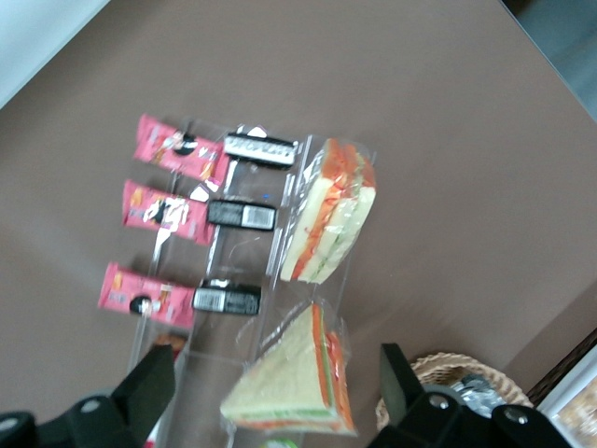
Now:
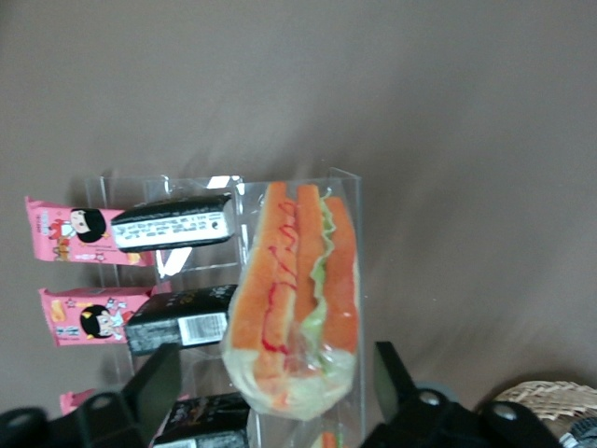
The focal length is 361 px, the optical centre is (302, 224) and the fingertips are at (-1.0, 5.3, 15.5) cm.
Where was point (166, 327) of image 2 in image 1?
[234, 210]
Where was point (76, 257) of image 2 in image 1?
[166, 164]
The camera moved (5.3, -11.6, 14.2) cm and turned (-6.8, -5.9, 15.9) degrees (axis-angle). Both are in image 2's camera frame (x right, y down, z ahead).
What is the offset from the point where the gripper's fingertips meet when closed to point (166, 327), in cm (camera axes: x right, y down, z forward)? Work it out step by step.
Match in image 1: (234, 210)
Lens distortion: small
Corrected for the turn = (234, 210) rotated by (6.8, 5.9, -15.9) degrees = (264, 182)
Disparity in y = 182 - 327 = -145 px
Pixels from centre = 182 - 224 = -42 px
Depth = (focal length · move down - pixels from centre · move ahead) / disparity = (361 · (-11.6) - (-42) · 14.2) / (-145) = (-4187.6 - (-596.4)) / (-145) = -3591.2 / (-145) = 24.8 cm
Right of the camera = (x - centre x) · depth / focal length = (166 - 302) · 24.8 / 361 = -9.3 cm
Down from the camera = (y - centre y) · depth / focal length = (327 - 224) · 24.8 / 361 = 7.1 cm
From the fingertips = (right, down, depth) - fingertips = (-9.3, 7.1, 24.8) - (-1.0, 5.3, 15.5) = (-8.3, 1.8, 9.3) cm
Between the fingers? no
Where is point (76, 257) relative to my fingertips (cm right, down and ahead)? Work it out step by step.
Match in image 1: (166, 164)
Lens distortion: small
Corrected for the turn = (166, 164) rotated by (6.8, 5.9, -15.9) degrees = (188, 157)
Disparity in x = 188 - 76 = 112 px
Pixels from centre = 188 - 302 = -114 px
Depth = (focal length · move right - pixels from centre · move ahead) / disparity = (361 · 5.3 - (-114) · 14.2) / 112 = (1913.3 - (-1618.8)) / 112 = 3532.1 / 112 = 31.5 cm
Right of the camera ≈ -19.9 cm
Down from the camera ≈ 2.9 cm
From the fingertips = (right, down, depth) - fingertips = (-19.9, 2.9, 31.5) - (-1.0, 5.3, 15.5) = (-18.9, -2.4, 16.0) cm
Between the fingers? no
